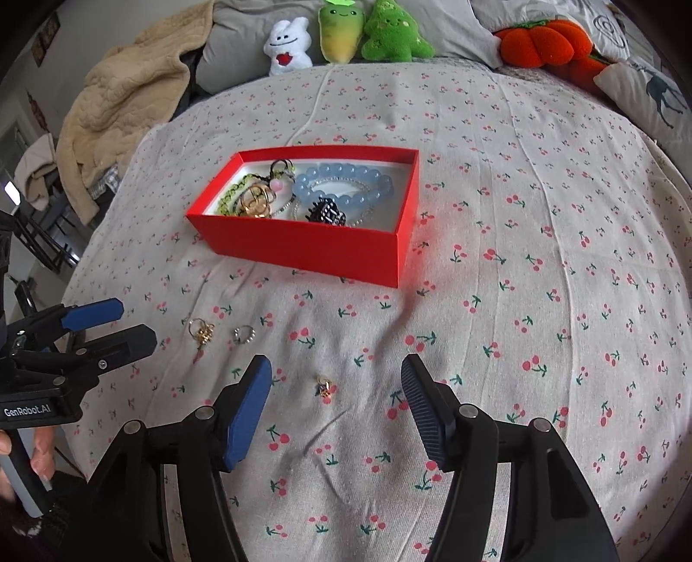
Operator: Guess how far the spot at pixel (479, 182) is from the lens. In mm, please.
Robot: 211 millimetres
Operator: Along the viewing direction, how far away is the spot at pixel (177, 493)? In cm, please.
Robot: 12.1 centimetres
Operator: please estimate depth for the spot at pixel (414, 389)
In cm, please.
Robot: 9.5 centimetres
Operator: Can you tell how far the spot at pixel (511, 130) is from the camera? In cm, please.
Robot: 24.9 centimetres
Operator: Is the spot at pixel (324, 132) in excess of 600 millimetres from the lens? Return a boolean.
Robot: false
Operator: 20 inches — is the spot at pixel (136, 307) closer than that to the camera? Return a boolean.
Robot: true
